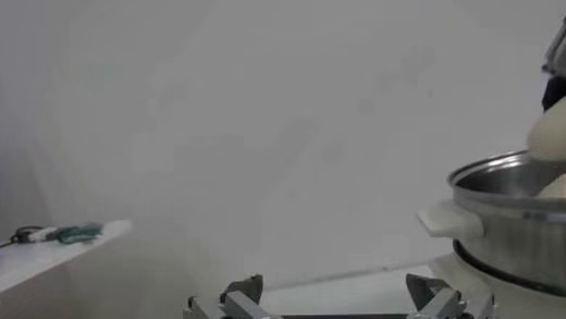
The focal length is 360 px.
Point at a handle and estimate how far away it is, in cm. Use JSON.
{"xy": [450, 222], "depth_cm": 31.8}
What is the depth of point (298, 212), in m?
0.712
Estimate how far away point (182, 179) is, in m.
0.709
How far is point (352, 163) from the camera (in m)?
0.689
